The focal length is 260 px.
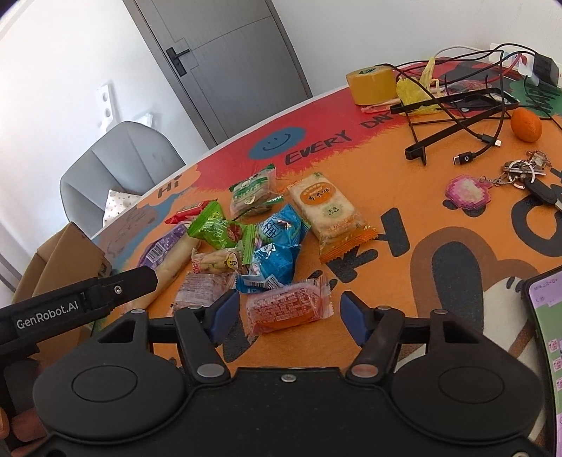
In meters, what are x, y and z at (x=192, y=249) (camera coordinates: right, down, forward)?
(-0.099, 0.017, 0.258)

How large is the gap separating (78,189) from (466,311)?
1.004 meters

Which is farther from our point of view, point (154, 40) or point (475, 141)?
point (154, 40)

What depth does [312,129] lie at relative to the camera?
1.191ft

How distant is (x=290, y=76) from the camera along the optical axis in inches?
63.60

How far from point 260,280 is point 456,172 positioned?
0.642 ft

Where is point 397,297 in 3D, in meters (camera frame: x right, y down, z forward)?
(0.069, 0.042, 0.154)

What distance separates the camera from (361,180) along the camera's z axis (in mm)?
243

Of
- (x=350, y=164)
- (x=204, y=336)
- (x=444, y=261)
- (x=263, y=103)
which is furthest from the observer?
(x=263, y=103)

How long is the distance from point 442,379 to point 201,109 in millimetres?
1860

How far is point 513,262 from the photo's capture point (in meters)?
0.128

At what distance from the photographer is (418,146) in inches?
9.12

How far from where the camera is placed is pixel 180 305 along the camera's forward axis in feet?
0.623

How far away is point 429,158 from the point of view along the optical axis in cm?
22.9

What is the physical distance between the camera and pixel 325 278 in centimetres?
17.7

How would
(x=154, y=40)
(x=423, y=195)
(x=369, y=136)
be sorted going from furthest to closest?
(x=154, y=40)
(x=369, y=136)
(x=423, y=195)

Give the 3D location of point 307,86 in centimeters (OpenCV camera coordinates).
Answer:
(13.5, -105.0, 168.6)

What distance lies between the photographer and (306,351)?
0.153m

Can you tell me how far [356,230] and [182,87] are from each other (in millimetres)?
1742

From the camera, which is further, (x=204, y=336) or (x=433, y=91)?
(x=433, y=91)

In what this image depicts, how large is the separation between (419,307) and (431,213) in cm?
8.0

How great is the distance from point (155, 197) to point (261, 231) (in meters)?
0.323

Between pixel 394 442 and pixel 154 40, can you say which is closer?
pixel 394 442
